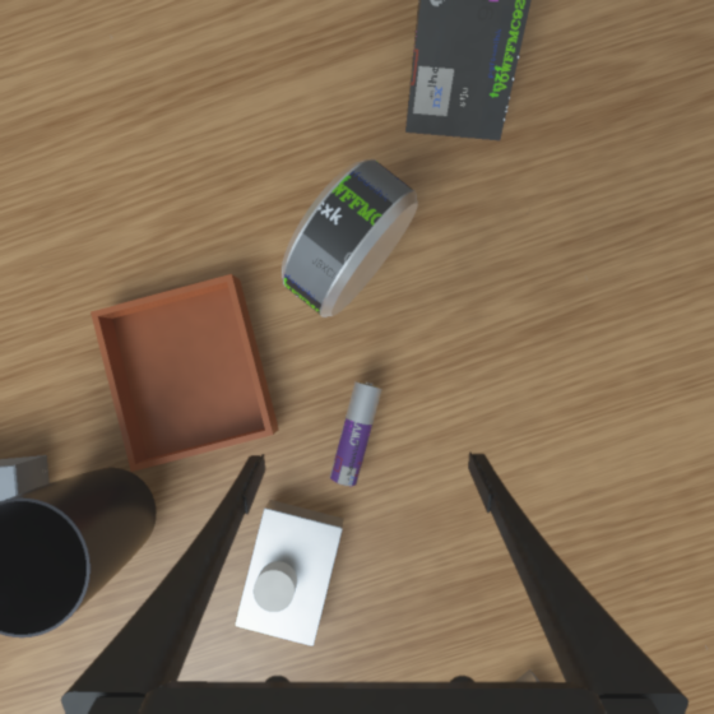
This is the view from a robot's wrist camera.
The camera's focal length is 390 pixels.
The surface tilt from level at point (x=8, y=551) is 88 degrees.
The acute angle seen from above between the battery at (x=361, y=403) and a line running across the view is 75 degrees.
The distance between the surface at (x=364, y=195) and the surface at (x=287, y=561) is 22 centimetres.
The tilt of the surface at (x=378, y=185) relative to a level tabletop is 32 degrees.
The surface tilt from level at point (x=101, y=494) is 87 degrees.
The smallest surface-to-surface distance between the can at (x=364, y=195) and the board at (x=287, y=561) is 13 centimetres.
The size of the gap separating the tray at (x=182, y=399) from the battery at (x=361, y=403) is 4 centimetres.
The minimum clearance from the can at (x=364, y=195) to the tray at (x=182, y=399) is 4 centimetres.
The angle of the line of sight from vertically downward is 1 degree.
